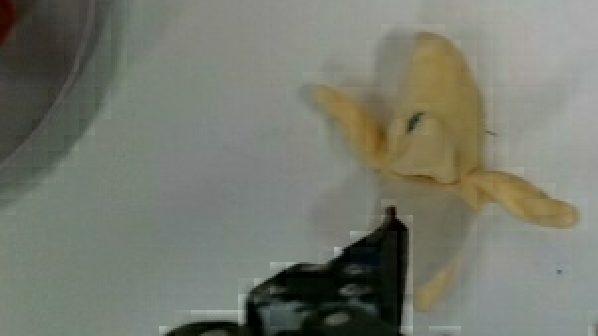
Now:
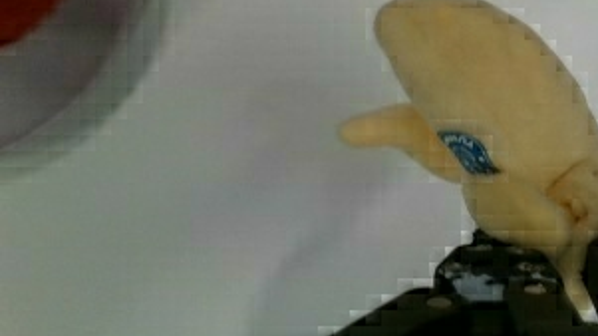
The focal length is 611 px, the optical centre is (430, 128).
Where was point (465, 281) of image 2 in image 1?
on the gripper
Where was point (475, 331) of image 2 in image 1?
on the gripper
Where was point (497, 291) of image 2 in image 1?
on the gripper
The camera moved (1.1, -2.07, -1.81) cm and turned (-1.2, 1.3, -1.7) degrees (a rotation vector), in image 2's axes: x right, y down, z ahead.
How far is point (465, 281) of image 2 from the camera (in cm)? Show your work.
In image 1: it moves with the camera, so can't triangulate
Depth by eye ~ 11.8 cm
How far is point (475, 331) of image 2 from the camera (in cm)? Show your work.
In image 1: it moves with the camera, so can't triangulate
Depth by eye ~ 10.4 cm
